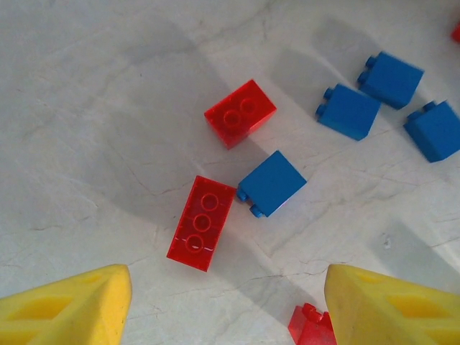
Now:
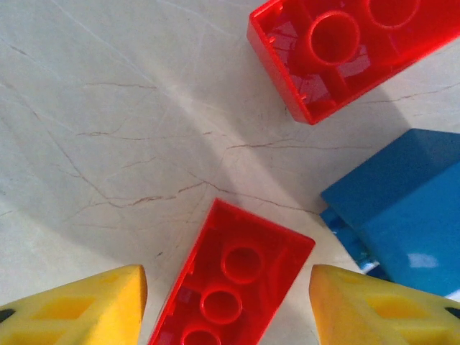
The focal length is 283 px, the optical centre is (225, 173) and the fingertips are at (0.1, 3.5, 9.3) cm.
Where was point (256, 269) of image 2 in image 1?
[215, 205]
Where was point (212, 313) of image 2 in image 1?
[198, 227]
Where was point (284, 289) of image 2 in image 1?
[226, 210]
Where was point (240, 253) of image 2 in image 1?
[208, 198]
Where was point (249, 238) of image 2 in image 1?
[210, 191]
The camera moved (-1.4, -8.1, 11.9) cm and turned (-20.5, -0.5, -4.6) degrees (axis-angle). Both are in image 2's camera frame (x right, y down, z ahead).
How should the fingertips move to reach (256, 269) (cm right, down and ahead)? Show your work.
Same point in image 1: (215, 205)
Lens distortion: small
Without the rotation = (215, 205) rotated by (20.5, 0.5, 4.6) degrees = (219, 101)
Disparity in y = 101 − 269 = -168 px
Pixels from centre = 101 − 173 = -72 px
Depth = (focal length × move down − pixels from centre × move ahead) ÷ disparity = (283 × (-8.1) − (-72) × 11.9) ÷ (-168) = (-2292.3 − (-856.8)) ÷ (-168) = -1435.5 ÷ (-168) = 8.5 cm
Right of the camera = (x − centre x) × depth ÷ focal length = (256 − 225) × 8.5 ÷ 283 = 0.9 cm
Down from the camera = (y − centre y) × depth ÷ focal length = (269 − 173) × 8.5 ÷ 283 = 2.9 cm
From the fingertips = (right, down, depth) − fingertips = (0.9, 2.9, 8.5) − (0.1, 3.5, 9.3) = (0.8, -0.6, -0.8) cm
Between the fingers? yes
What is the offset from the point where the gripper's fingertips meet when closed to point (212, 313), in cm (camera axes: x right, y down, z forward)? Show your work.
Same point in image 1: (198, 227)
Lens distortion: small
Without the rotation = (198, 227) rotated by (20.5, 0.5, 4.6) degrees = (200, 122)
Disparity in y = 122 − 313 = -191 px
Pixels from centre = 122 − 173 = -51 px
Depth = (focal length × move down − pixels from centre × move ahead) ÷ disparity = (283 × (-8.1) − (-51) × 11.9) ÷ (-191) = (-2292.3 − (-606.9)) ÷ (-191) = -1685.4 ÷ (-191) = 8.8 cm
Right of the camera = (x − centre x) × depth ÷ focal length = (212 − 225) × 8.8 ÷ 283 = -0.4 cm
Down from the camera = (y − centre y) × depth ÷ focal length = (313 − 173) × 8.8 ÷ 283 = 4.4 cm
From the fingertips = (right, down, depth) − fingertips = (-0.4, 4.4, 8.8) − (0.1, 3.5, 9.3) = (-0.5, 0.9, -0.5) cm
Between the fingers? yes
